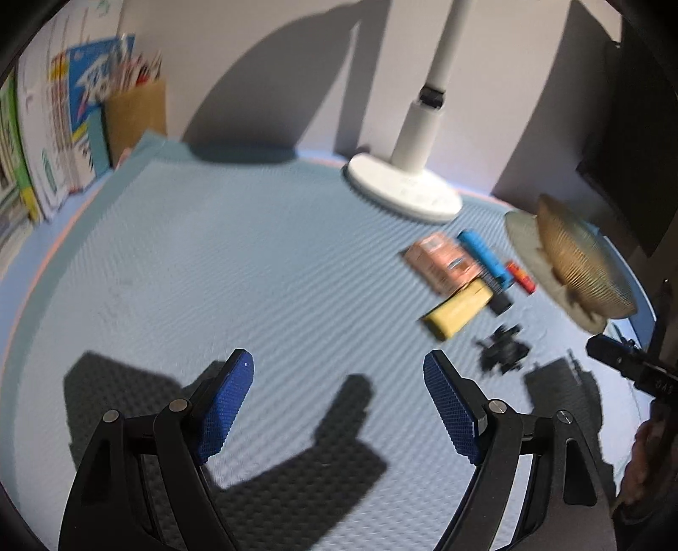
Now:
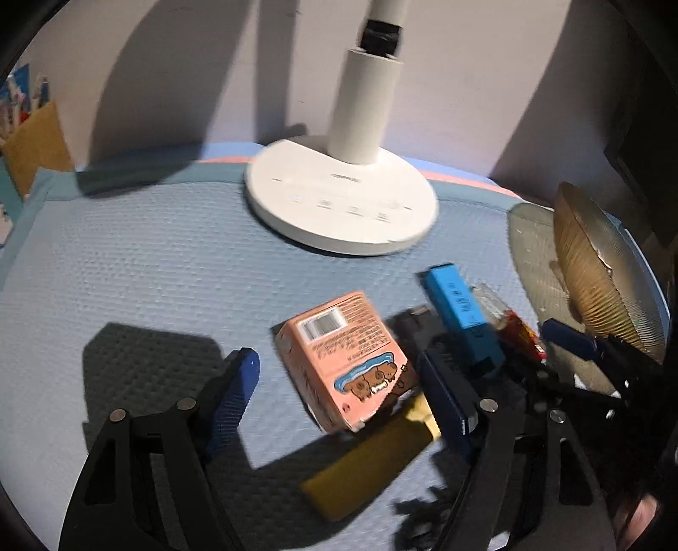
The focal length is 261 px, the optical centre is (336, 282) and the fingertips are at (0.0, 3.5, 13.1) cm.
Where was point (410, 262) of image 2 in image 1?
[450, 230]
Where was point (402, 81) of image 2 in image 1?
[442, 126]
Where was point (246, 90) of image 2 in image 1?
[333, 116]
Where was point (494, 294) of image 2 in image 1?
[500, 252]
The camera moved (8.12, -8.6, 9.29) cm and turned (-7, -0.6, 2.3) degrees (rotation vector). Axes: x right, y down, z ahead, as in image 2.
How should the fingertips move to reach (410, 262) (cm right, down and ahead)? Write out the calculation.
Same point in image 1: (450, 230)
Lens distortion: too large to triangulate
Depth ≈ 17.6 cm
Right of the camera ≈ 5.2 cm
Down from the camera ≈ -1.4 cm
From the fingertips = (right, down, depth) - fingertips = (5.2, -1.4, 17.6) - (0.0, 3.5, 13.1) = (5.2, -4.9, 4.5) cm
If I closed now, would that point be between the fingertips? no
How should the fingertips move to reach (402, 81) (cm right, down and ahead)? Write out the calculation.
Same point in image 1: (442, 126)
Lens distortion: too large to triangulate
Depth ≈ 20.5 cm
Right of the camera ≈ 6.9 cm
Down from the camera ≈ -21.0 cm
From the fingertips = (right, down, depth) - fingertips = (6.9, -21.0, 20.5) - (0.0, 3.5, 13.1) = (6.9, -24.5, 7.4) cm
If I closed now, would that point be between the fingertips? no
